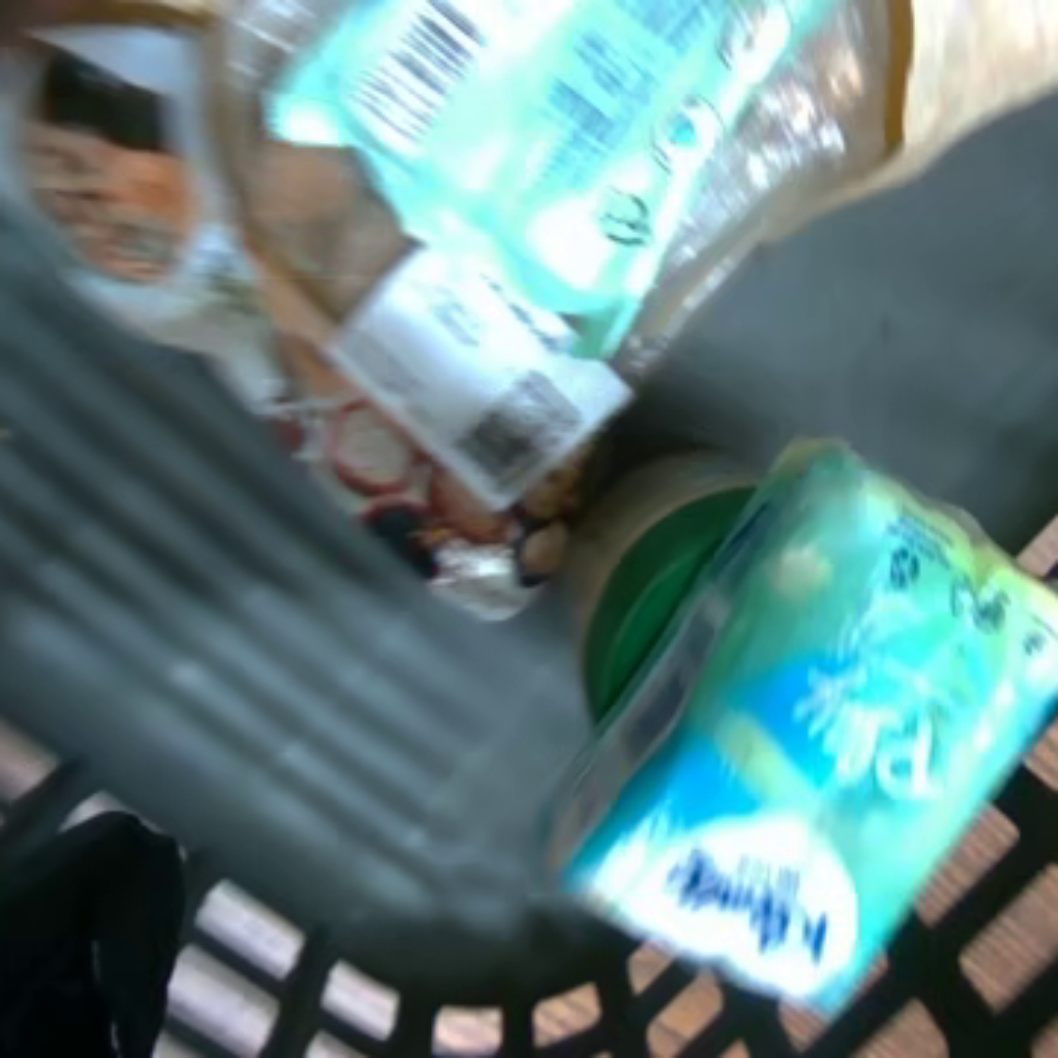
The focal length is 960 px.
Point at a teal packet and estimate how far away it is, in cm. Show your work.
Position in the image: (850, 680)
Edge pixels: (671, 947), (964, 514)
Size in pixels = sqrt((964 - 671)^2 + (947 - 514)^2) = 523 px
Physical size ≈ 7.6 cm
Depth = focal length * physical size / size in pixels = 960 * 7.6 / 523 = 14.0 cm
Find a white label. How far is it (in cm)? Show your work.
Position in the image: (454, 351)
Edge pixels: (388, 279), (565, 456)
Size in pixels = sqrt((565 - 388)^2 + (456 - 279)^2) = 250 px
Physical size ≈ 5.0 cm
Depth = focal length * physical size / size in pixels = 960 * 5.0 / 250 = 19.2 cm
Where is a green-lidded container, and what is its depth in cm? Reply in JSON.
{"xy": [662, 518], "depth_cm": 17.4}
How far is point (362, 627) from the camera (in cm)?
23.8
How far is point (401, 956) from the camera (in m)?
0.247
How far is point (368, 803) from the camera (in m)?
0.247
